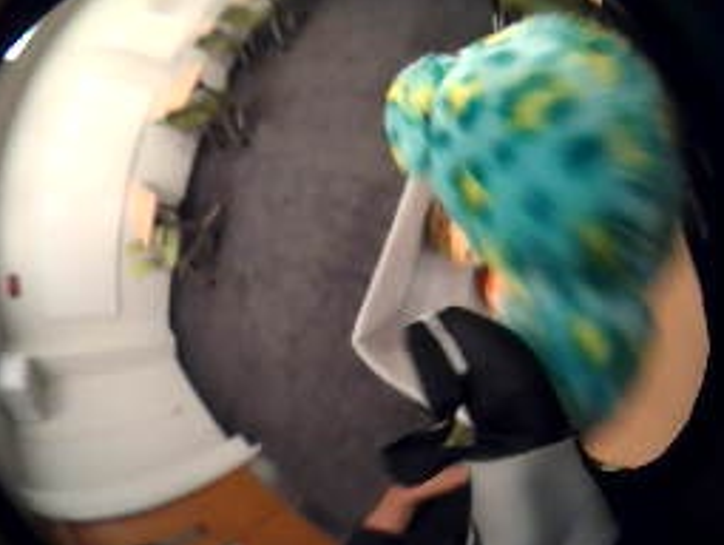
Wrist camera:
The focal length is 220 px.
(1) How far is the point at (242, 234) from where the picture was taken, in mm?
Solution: 1885 mm
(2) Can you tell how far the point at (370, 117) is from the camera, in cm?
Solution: 125.3 cm
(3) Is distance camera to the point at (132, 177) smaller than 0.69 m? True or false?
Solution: false
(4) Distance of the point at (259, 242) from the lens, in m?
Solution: 1.752 m
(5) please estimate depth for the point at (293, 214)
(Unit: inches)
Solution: 61.5 in
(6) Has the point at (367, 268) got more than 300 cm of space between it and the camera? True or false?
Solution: false
